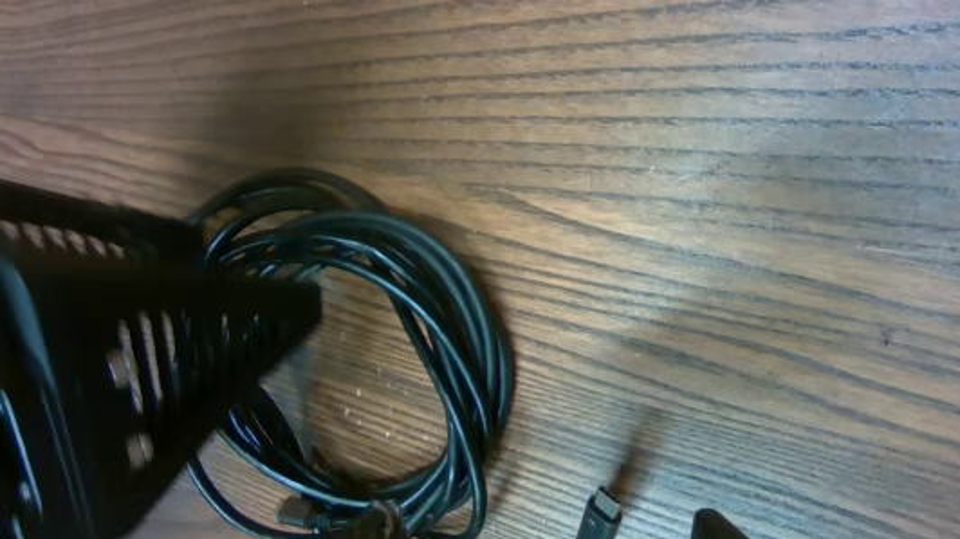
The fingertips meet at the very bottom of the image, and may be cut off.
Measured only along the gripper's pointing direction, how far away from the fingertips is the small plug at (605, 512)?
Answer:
0.076 m ahead.
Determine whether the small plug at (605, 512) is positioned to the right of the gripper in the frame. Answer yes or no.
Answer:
Yes.
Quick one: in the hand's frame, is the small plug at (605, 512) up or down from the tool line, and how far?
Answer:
Go 0.065 m down.
